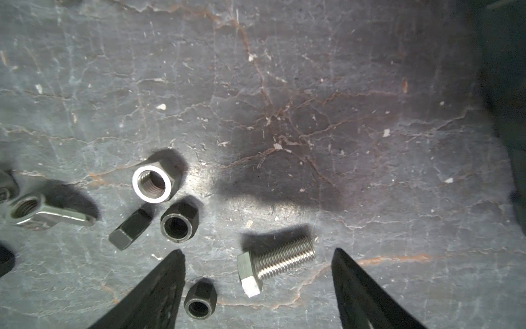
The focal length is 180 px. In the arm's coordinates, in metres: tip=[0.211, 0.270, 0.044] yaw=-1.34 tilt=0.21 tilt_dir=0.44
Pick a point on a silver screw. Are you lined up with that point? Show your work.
Silver screw: pixel (277, 263)
Where the gripper would land: (258, 222)
Offset right in the picture ≈ 0.013 m
Offset up in the picture ≈ -0.018 m
Picture right, in the arm's axes = (cos(yaw), sin(yaw)) = (cos(-1.34), sin(-1.34)) = (0.229, -0.973)
Picture up, in the arm's axes = (-sin(yaw), cos(yaw)) = (0.973, 0.229)
Move = offset right × picture right + offset up × picture up = 0.013 × (0.229, -0.973) + (-0.018) × (0.973, 0.229) = (-0.015, -0.017) m
Goal = tip + move = (0.211, 0.270) + (-0.015, -0.017) = (0.196, 0.253) m
Distance to move = √((-0.015)² + (-0.017)²) = 0.023 m
Lined up (within 0.02 m)? 0.023 ≥ 0.02, so no
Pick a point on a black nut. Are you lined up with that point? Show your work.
Black nut: pixel (200, 301)
Where the gripper would land: (258, 222)
Offset right in the picture ≈ -0.043 m
Offset up in the picture ≈ -0.061 m
Picture right, in the arm's axes = (cos(yaw), sin(yaw)) = (cos(-1.34), sin(-1.34)) = (0.229, -0.973)
Picture up, in the arm's axes = (-sin(yaw), cos(yaw)) = (0.973, 0.229)
Move = offset right × picture right + offset up × picture up = -0.043 × (0.229, -0.973) + (-0.061) × (0.973, 0.229) = (-0.069, 0.028) m
Goal = tip + move = (0.211, 0.270) + (-0.069, 0.028) = (0.142, 0.298) m
Distance to move = √((-0.069)² + 0.028²) = 0.074 m
Lined up (within 0.02 m)? 0.074 ≥ 0.02, so no
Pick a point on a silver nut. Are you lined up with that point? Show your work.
Silver nut: pixel (152, 184)
Where the gripper would land: (258, 222)
Offset right in the picture ≈ -0.065 m
Offset up in the picture ≈ 0.030 m
Picture right, in the arm's axes = (cos(yaw), sin(yaw)) = (cos(-1.34), sin(-1.34)) = (0.229, -0.973)
Picture up, in the arm's axes = (-sin(yaw), cos(yaw)) = (0.973, 0.229)
Move = offset right × picture right + offset up × picture up = -0.065 × (0.229, -0.973) + 0.030 × (0.973, 0.229) = (0.014, 0.070) m
Goal = tip + move = (0.211, 0.270) + (0.014, 0.070) = (0.225, 0.340) m
Distance to move = √(0.014² + 0.070²) = 0.071 m
Lined up (within 0.02 m)? 0.071 ≥ 0.02, so no
